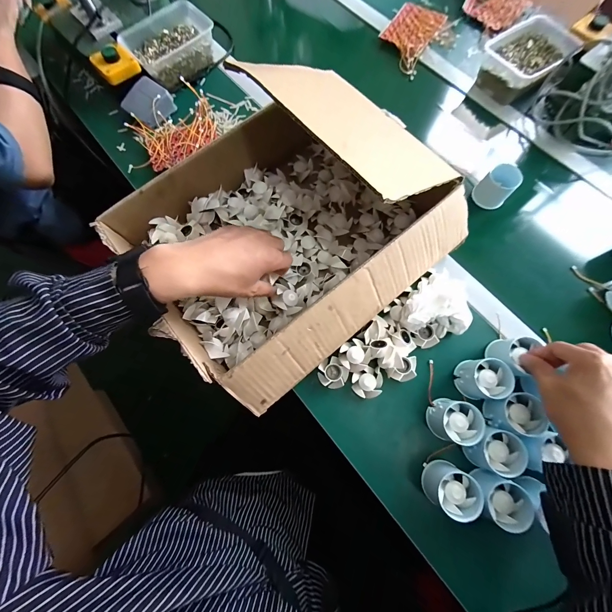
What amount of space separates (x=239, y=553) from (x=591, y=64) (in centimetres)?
105.0

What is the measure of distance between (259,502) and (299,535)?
0.087 m

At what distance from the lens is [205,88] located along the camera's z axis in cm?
60.1

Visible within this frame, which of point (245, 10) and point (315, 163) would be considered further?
point (245, 10)

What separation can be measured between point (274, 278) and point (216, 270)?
12.1 centimetres

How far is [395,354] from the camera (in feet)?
1.284

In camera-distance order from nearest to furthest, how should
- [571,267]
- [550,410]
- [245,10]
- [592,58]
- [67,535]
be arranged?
1. [550,410]
2. [571,267]
3. [592,58]
4. [67,535]
5. [245,10]

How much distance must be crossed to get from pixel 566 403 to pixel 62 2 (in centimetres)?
114.8

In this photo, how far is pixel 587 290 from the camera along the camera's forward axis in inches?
17.96

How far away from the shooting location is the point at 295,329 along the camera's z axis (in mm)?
322

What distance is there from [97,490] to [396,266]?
0.933 metres

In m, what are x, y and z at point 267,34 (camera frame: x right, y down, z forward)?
(-0.154, -1.094, 1.115)

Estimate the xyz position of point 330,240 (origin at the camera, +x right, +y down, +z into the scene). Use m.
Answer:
(0.039, -0.104, 0.443)

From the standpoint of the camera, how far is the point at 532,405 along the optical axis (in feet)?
1.197

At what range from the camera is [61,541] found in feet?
2.192

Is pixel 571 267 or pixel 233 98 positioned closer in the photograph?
pixel 571 267

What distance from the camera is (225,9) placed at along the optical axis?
118.0 cm

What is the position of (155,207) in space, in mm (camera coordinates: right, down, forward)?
(-220, -144, 405)

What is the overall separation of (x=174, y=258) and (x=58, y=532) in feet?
2.807

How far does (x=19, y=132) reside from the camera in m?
0.472

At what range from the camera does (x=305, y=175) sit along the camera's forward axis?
49.2cm

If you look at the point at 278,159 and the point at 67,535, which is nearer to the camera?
the point at 278,159

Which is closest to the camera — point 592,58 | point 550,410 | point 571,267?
point 550,410
